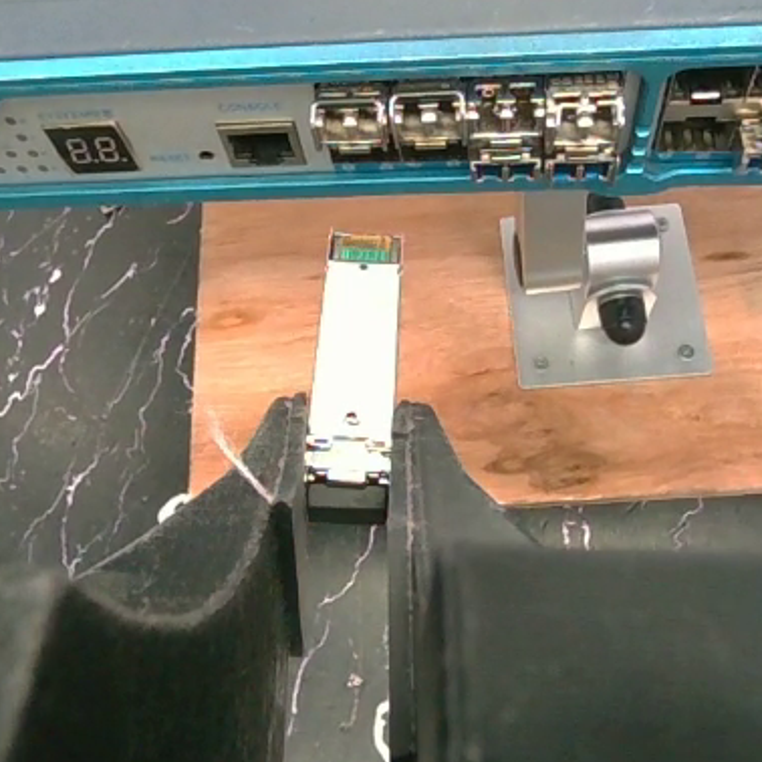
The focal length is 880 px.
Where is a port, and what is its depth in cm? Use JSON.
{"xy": [349, 111], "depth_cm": 16.1}
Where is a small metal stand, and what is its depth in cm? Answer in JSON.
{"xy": [599, 263], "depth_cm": 40.7}
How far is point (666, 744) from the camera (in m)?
0.030
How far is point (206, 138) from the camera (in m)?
0.179
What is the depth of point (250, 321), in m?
0.478
